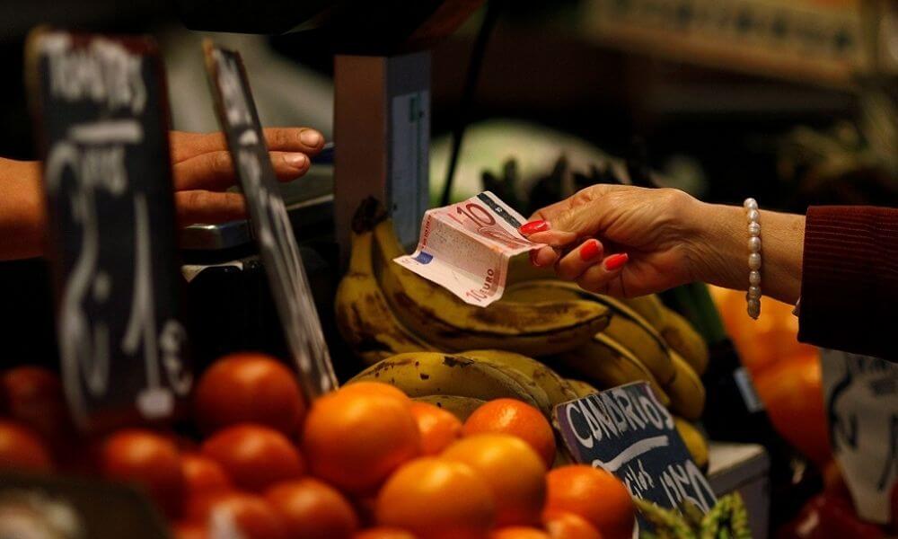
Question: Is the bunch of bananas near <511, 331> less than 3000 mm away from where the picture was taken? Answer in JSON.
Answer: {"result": true}

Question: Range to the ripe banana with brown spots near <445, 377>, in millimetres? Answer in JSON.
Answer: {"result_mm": 1120}

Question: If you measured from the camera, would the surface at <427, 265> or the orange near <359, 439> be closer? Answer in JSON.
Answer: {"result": "orange near <359, 439>"}

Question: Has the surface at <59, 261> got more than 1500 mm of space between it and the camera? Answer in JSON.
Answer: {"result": false}

